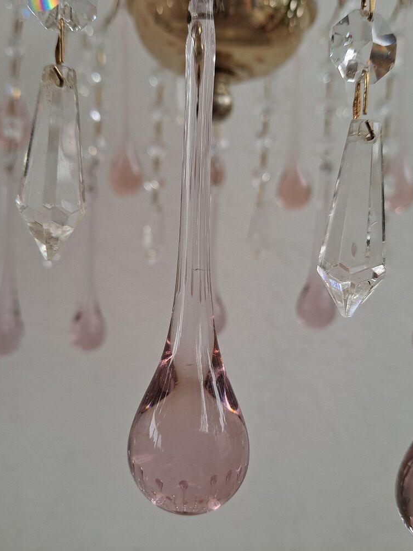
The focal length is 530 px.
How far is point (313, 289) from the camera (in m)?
0.394
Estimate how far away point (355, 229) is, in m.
0.131
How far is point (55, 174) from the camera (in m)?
0.131
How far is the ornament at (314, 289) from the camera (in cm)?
40.9
